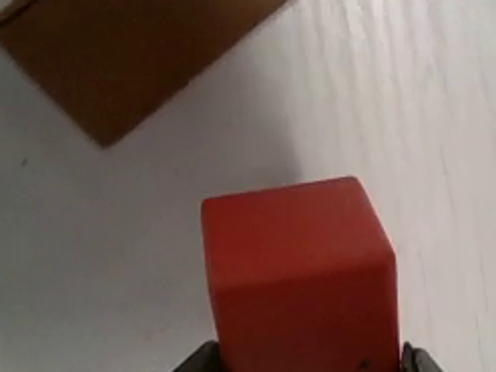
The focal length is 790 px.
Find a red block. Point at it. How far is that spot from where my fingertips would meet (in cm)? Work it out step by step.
Where the fingertips would meet: pixel (316, 363), depth ≈ 14.9 cm
Red block: pixel (304, 306), depth ≈ 12.5 cm
Forward = object depth - fingertip depth = 12.5 - 14.9 = -2.4 cm
Right of the fingertips ≈ -0.1 cm
Down from the fingertips ≈ -1.2 cm
Straight-line distance = √(forward² + right² + down²) = √((-2.4)² + (-0.1)² + (-1.2)²) = 2.7 cm
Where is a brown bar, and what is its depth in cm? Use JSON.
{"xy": [169, 3], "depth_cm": 13.7}
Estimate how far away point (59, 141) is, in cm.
17.5
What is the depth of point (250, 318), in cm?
12.5
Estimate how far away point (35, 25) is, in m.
0.135
